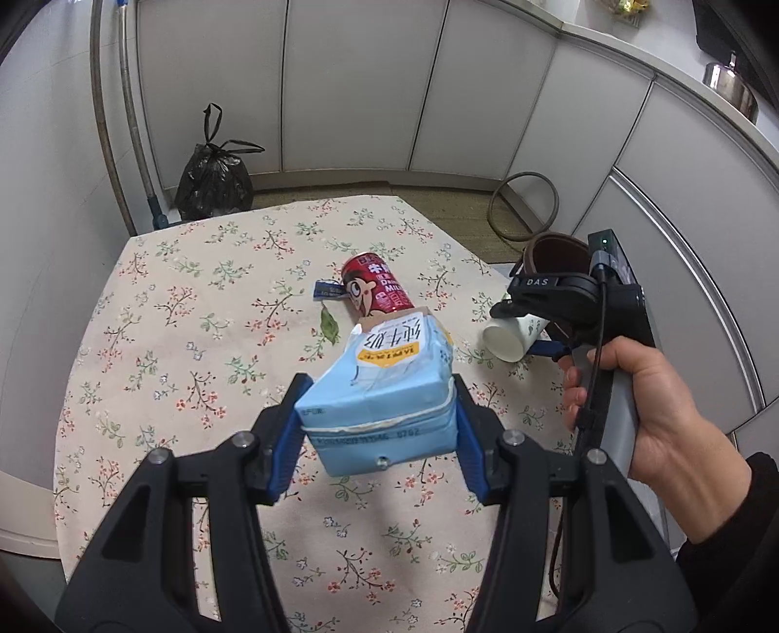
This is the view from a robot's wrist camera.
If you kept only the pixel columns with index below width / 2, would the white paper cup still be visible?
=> no
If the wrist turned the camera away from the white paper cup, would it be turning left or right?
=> left
